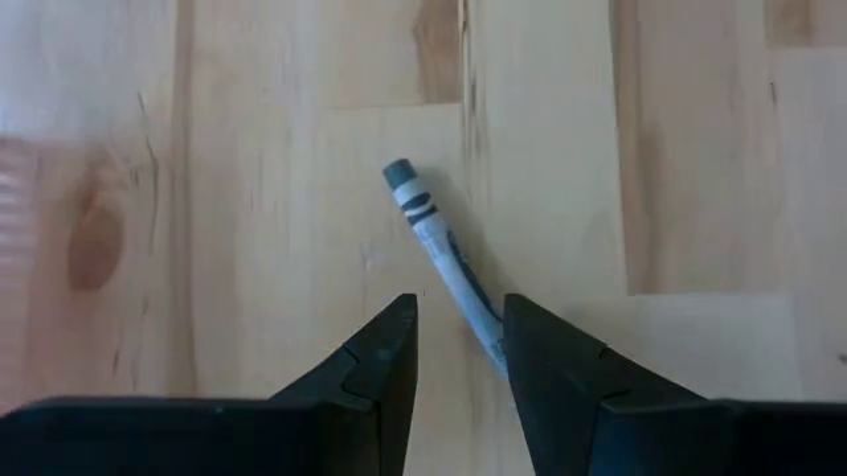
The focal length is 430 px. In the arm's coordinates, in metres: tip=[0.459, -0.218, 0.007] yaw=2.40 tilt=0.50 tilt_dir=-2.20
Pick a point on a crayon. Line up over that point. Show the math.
Crayon: at (437, 245)
Going straight down, the gripper lands at: (465, 316)
Error right in the image ≈ -0.007 m
Error up in the image ≈ 0.019 m
Image right, in the arm's axes = (cos(yaw), sin(yaw)) = (cos(2.40), sin(2.40)) = (-0.737, 0.675)
Image up, in the arm's axes = (-sin(yaw), cos(yaw)) = (-0.675, -0.737)
Move = error right × image right + error up × image up = -0.007 × (-0.737, 0.675) + 0.019 × (-0.675, -0.737) = (-0.008, -0.019) m
New position = tip + move = (0.459, -0.218) + (-0.008, -0.019) = (0.451, -0.237) m
Distance to move = √((-0.008)² + (-0.019)²) = 0.021 m
Lined up before the move (within 0.02 m)? 0.021 ≥ 0.02, so no
